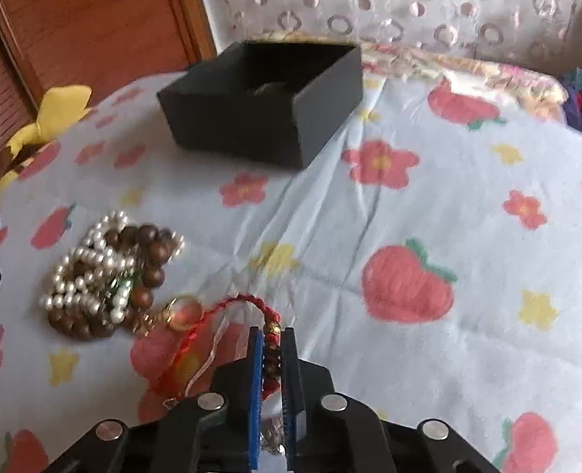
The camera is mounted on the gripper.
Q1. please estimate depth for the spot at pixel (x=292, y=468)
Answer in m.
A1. Approximately 0.064 m

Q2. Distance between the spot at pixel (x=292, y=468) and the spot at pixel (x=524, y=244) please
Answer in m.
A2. Approximately 0.177 m

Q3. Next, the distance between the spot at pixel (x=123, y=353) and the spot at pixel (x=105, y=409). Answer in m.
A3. Approximately 0.032 m

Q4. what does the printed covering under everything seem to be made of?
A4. fabric or a cloth-like sheet

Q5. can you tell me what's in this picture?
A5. a robot gripper is over a white cloth printed with strawberries and flowers, with an open black box, a pile of white and brown beads, and a red beaded strand on it.

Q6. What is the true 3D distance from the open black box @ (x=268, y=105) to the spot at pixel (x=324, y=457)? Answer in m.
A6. Approximately 0.182 m

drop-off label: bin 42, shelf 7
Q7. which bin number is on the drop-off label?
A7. bin 42

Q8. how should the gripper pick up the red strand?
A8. pinch it gently and lift slowly so it doesn't snag or break.

